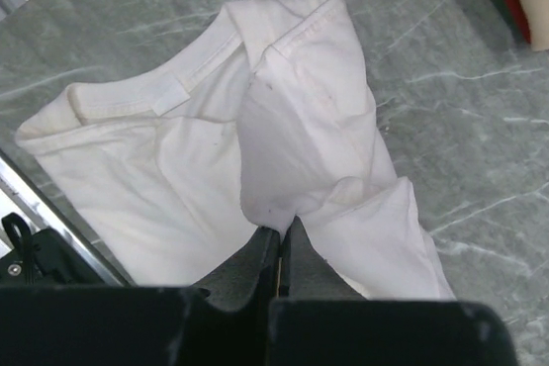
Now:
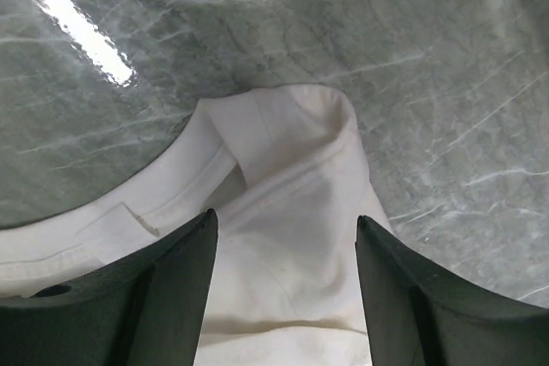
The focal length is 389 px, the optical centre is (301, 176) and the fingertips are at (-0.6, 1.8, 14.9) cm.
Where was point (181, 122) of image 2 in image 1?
[209, 18]
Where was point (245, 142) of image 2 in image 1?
[249, 27]
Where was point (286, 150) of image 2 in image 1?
[274, 33]
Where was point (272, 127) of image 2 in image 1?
[265, 18]
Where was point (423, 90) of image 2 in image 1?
[362, 5]
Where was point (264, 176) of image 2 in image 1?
[259, 48]
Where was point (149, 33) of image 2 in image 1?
out of view
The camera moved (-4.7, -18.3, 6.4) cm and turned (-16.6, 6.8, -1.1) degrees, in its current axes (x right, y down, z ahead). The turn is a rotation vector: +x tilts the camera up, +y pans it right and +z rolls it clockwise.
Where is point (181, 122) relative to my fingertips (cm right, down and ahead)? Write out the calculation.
Same point in image 1: (209, 18)
Lens distortion: small
Without the rotation = (209, 18) rotated by (16.6, -6.8, 1.1) degrees = (140, -149)
Shift in y = -149 - 122 = -271 px
Pixels from centre = -149 - 176 = -325 px
Depth = (focal length * move down - pixels from centre * move ahead) / shift = (389 * (-18.3) - (-325) * 6.4) / (-271) = (-7118.7 - (-2080)) / (-271) = -5038.7 / (-271) = 18.6 cm
Right of the camera = (x - centre x) * depth / focal length = (181 - 301) * 18.6 / 389 = -5.7 cm
Down from the camera = (y - centre y) * depth / focal length = (122 - 176) * 18.6 / 389 = -2.6 cm
From the fingertips = (right, down, depth) - fingertips = (-5.7, -2.6, 18.6) - (-0.6, 1.8, 14.9) = (-5.1, -4.4, 3.7) cm
Is that point where the fingertips would close? no
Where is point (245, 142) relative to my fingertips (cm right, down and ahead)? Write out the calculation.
Same point in image 1: (249, 27)
Lens distortion: small
Without the rotation = (249, 27) rotated by (16.6, -6.8, 1.1) degrees = (191, -131)
Shift in y = -131 - 142 = -273 px
Pixels from centre = -131 - 176 = -307 px
Depth = (focal length * move down - pixels from centre * move ahead) / shift = (389 * (-18.3) - (-307) * 6.4) / (-273) = (-7118.7 - (-1964.8)) / (-273) = -5153.9 / (-273) = 18.9 cm
Right of the camera = (x - centre x) * depth / focal length = (245 - 301) * 18.9 / 389 = -2.7 cm
Down from the camera = (y - centre y) * depth / focal length = (142 - 176) * 18.9 / 389 = -1.7 cm
From the fingertips = (right, down, depth) - fingertips = (-2.7, -1.7, 18.9) - (-0.6, 1.8, 14.9) = (-2.1, -3.5, 4.0) cm
Is that point where the fingertips would close? no
